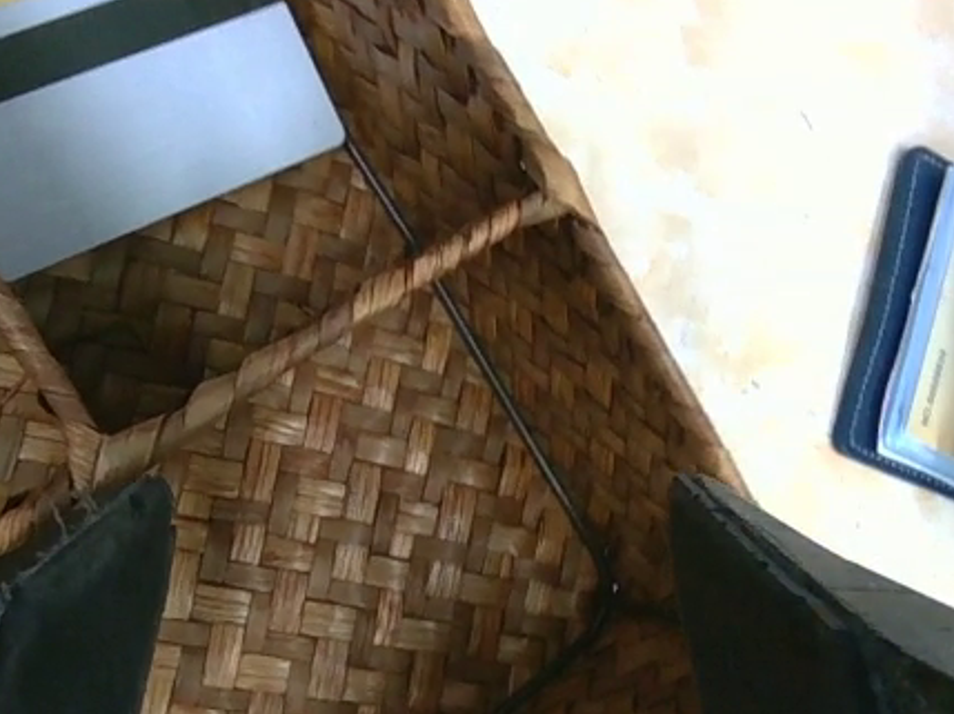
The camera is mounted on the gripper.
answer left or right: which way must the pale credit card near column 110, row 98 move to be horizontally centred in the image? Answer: Right
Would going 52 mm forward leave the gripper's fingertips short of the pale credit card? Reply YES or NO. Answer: YES
